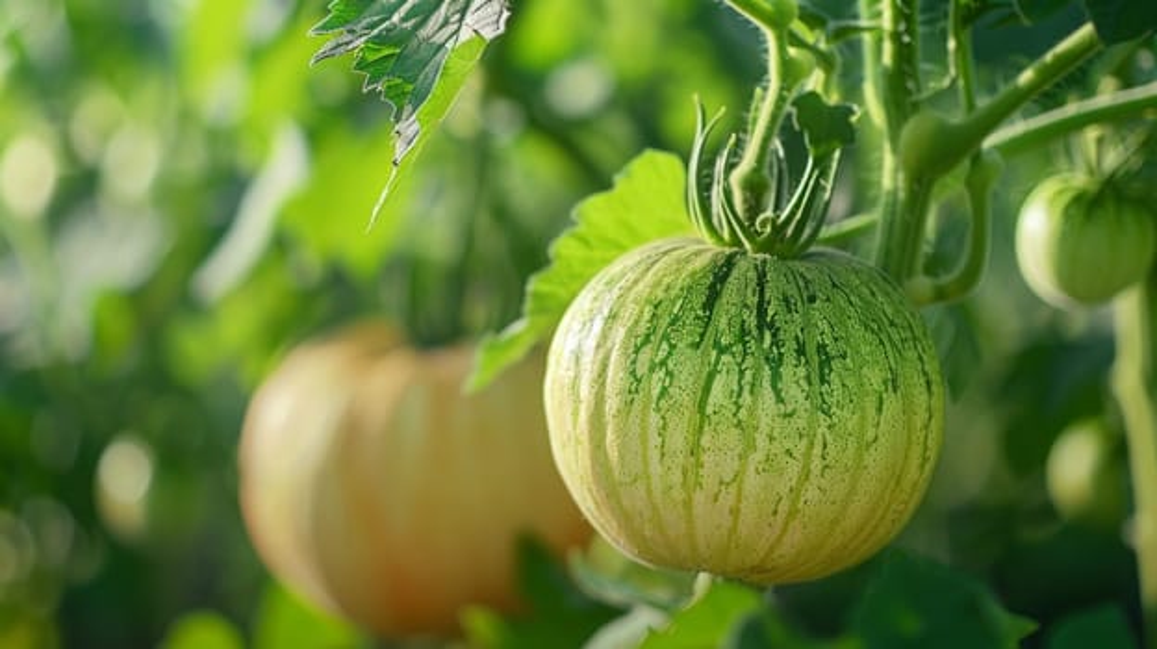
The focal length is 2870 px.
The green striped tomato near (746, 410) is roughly 8.2 centimeters across.
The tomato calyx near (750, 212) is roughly 3.0 centimeters across.
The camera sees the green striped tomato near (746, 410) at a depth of 58.4 centimeters.
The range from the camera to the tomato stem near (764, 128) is 60.8 centimeters.
